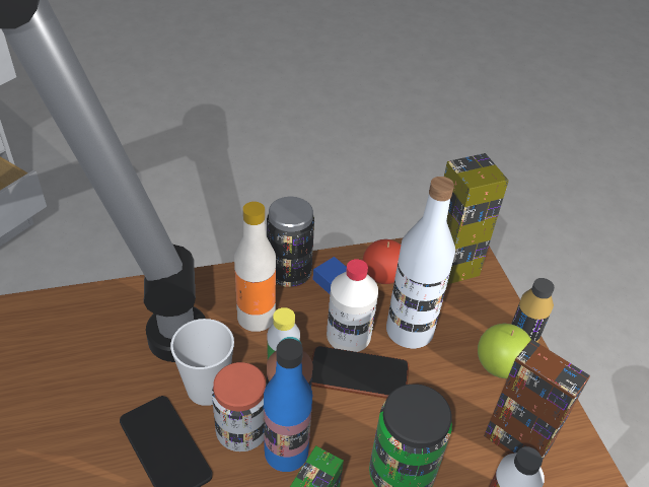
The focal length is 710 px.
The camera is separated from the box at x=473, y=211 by 108.4 cm.
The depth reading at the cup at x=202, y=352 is 101.8 cm.
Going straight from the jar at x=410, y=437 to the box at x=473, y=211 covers 40.2 cm.
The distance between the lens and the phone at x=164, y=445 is 95.1 cm.
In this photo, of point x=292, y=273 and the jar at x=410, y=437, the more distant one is point x=292, y=273.
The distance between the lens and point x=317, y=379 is 103.8 cm.
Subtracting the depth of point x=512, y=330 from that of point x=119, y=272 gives 115.5 cm.
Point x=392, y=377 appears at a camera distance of 104.7 cm.
